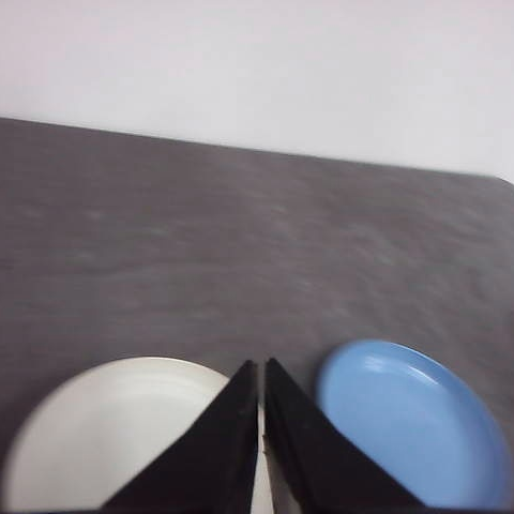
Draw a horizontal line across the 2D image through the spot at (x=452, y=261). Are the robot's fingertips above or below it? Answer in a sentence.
The robot's fingertips appear below the spot at (x=452, y=261) in the 2D image.
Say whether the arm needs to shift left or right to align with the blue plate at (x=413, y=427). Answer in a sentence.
From the hand's current position, the blue plate at (x=413, y=427) is to the right.
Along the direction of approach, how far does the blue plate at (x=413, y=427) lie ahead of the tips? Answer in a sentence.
The along-axis distance from the fingertips to the blue plate at (x=413, y=427) works out to 29.8 centimeters.
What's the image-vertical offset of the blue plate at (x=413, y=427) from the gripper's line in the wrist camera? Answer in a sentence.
Relative to where the jaws point in the wrist view, the blue plate at (x=413, y=427) is 26.3 centimeters down.
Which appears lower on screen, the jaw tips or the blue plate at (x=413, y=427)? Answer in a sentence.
In the picture, the blue plate at (x=413, y=427) appears lower than the jaw tips.
